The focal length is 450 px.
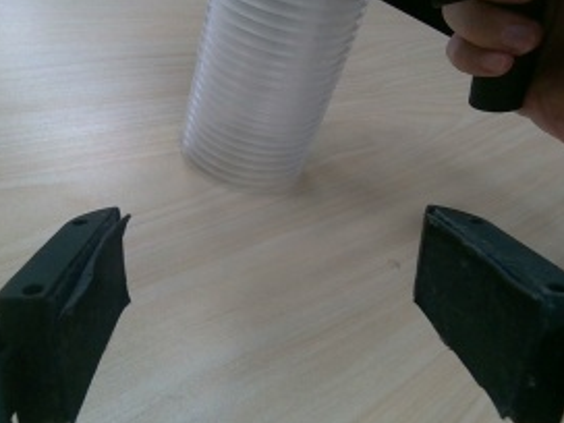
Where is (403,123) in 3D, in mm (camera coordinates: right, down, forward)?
(90, -67, 353)

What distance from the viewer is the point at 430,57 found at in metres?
0.498

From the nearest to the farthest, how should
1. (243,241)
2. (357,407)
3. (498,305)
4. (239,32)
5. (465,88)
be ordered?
(498,305), (357,407), (239,32), (243,241), (465,88)

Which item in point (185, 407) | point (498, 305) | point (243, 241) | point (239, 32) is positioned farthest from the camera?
point (243, 241)

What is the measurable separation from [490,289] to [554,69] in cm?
18.1

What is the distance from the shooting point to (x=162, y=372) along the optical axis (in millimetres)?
150

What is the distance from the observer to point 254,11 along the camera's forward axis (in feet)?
0.597

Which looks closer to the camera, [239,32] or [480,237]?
[480,237]

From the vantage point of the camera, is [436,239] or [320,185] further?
[320,185]

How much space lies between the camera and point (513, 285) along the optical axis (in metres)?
0.077

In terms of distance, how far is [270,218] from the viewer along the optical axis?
0.227 metres

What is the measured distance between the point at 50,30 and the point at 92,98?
9.6 cm

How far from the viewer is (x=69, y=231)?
0.082 meters

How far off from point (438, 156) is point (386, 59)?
6.53 inches

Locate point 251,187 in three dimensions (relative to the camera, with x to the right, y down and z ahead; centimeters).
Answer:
(-1.6, -1.2, 23.7)

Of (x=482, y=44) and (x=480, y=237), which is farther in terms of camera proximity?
(x=482, y=44)

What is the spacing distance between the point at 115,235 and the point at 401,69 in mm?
407

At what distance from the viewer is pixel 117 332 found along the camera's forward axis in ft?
0.509

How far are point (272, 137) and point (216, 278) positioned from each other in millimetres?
75

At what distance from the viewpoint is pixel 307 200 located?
24.6 cm

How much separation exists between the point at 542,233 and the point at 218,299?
21.5cm

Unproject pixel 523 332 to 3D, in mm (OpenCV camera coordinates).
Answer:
(37, 19, 75)

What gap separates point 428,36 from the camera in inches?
21.90
